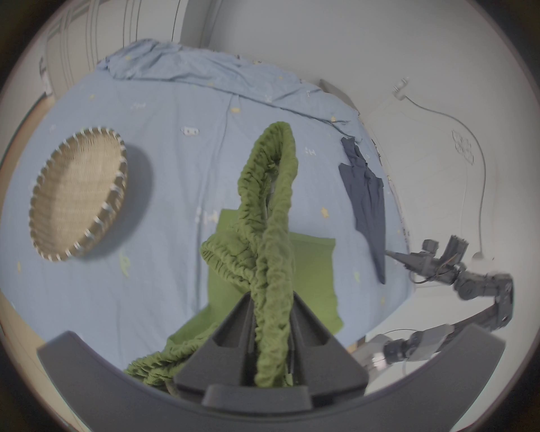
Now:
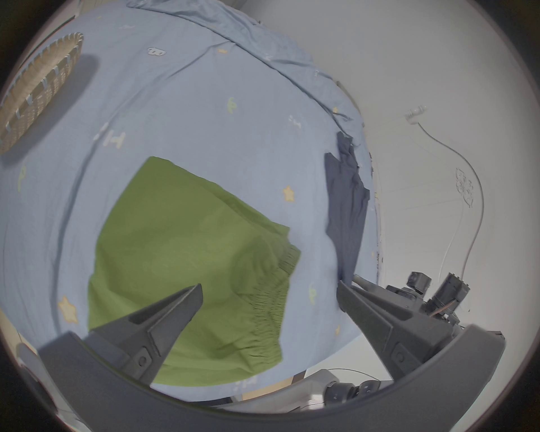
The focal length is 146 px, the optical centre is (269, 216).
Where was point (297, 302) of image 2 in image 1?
[348, 283]
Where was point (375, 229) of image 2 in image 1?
[395, 209]
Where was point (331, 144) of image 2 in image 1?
[340, 154]
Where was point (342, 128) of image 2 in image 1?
[344, 132]
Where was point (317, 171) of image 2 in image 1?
[337, 185]
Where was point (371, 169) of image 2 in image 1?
[377, 155]
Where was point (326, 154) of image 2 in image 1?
[339, 166]
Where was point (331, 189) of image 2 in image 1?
[351, 194]
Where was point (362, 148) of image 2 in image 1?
[364, 141]
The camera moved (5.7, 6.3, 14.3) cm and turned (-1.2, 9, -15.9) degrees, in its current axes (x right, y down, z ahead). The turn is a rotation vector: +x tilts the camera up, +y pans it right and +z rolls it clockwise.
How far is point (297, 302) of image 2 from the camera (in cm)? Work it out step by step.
In image 1: (348, 283)
Lens distortion: too large to triangulate
Estimated depth ≈ 28.2 cm
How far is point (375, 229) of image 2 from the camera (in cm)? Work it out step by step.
In image 1: (395, 209)
Lens distortion: too large to triangulate
Estimated depth ≈ 69.3 cm
